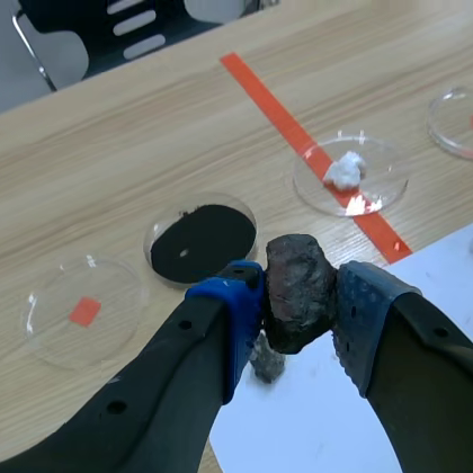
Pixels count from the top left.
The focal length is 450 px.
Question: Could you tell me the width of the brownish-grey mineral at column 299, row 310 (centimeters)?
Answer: It's about 2.0 centimeters across.

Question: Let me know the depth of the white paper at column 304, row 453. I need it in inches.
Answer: Roughly 9.8 inches.

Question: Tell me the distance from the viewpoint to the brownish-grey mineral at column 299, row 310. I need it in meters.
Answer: Maybe 0.122 meters.

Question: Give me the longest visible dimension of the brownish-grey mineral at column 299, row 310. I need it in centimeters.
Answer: close to 3.3 centimeters

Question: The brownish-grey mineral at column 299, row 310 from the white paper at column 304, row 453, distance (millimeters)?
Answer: It comes to 156 millimeters.

